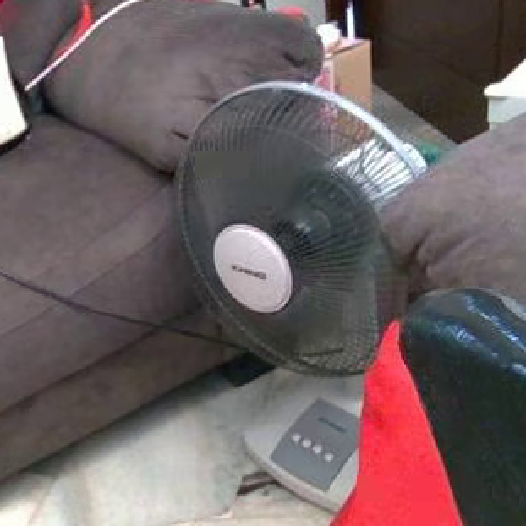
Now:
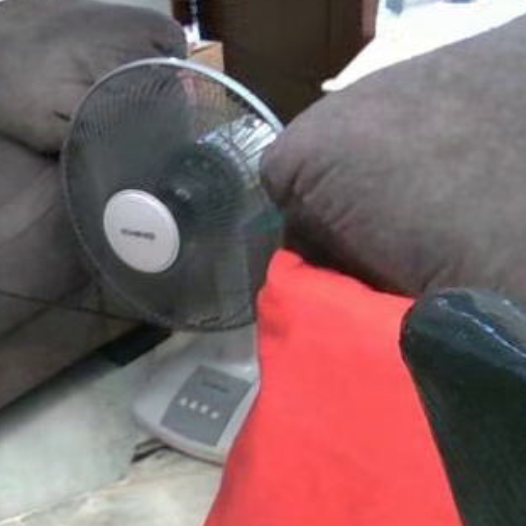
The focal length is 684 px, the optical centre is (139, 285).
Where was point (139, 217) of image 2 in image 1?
[250, 255]
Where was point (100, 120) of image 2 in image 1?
[216, 146]
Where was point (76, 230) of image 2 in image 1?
[190, 254]
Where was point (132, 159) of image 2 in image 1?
[250, 187]
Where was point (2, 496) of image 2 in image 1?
[103, 513]
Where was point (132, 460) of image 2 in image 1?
[238, 493]
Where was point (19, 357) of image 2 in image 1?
[128, 377]
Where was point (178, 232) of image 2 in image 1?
[291, 274]
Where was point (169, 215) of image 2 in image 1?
[282, 255]
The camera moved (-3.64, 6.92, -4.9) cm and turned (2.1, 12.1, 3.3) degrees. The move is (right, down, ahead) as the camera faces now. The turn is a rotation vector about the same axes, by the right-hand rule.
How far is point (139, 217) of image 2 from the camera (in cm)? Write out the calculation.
Same point in image 1: (250, 255)
Lens distortion: small
Corrected for the turn = (250, 255) rotated by (-2.1, -12.1, -3.3) degrees = (103, 278)
Disparity in y = 278 - 217 = 61 px
Pixels from centre = 278 - 285 = -7 px
Depth = (focal length * move down - pixels from centre * move ahead) / disparity = (684 * 6.92 - (-7) * (-4.9)) / 61 = (4733.28 - 34.3) / 61 = 4698.98 / 61 = 77.0 cm
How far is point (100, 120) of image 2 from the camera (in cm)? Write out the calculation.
Same point in image 1: (216, 146)
Lens distortion: small
Corrected for the turn = (216, 146) rotated by (-2.1, -12.1, -3.3) degrees = (64, 172)
Disparity in y = 172 - 120 = 52 px
Pixels from centre = 172 - 285 = -113 px
Depth = (focal length * move down - pixels from centre * move ahead) / disparity = (684 * 6.92 - (-113) * (-4.9)) / 52 = (4733.28 - 553.7) / 52 = 4179.58 / 52 = 80.4 cm
